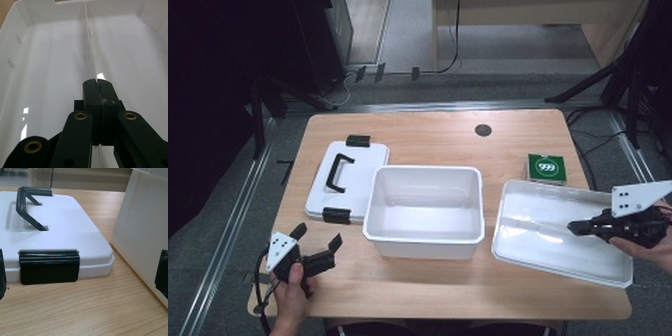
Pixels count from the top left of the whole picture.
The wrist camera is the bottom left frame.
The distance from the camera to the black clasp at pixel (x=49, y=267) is 6.6 inches.
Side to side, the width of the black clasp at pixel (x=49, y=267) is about 1.5 inches.
